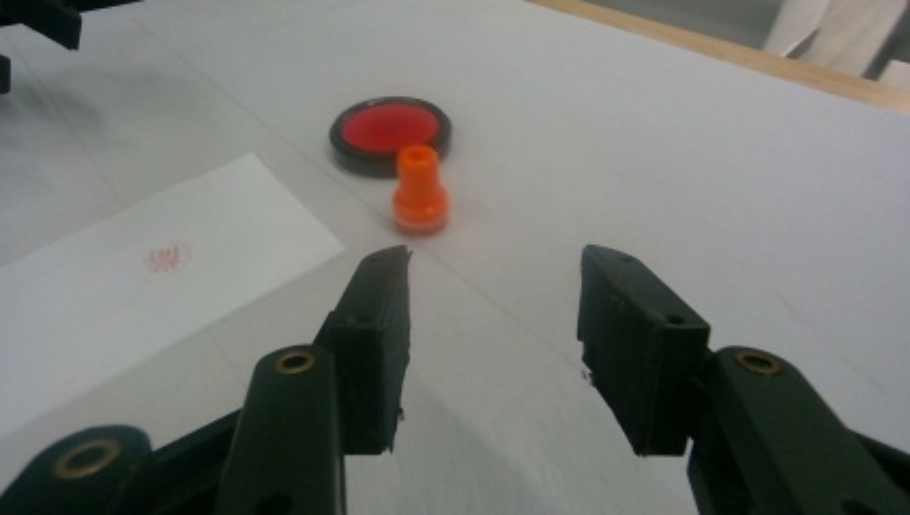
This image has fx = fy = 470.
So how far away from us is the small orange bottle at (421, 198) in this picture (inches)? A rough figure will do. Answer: 8 in
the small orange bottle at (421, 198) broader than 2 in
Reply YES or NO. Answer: NO
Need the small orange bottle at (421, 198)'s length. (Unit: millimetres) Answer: 39 mm
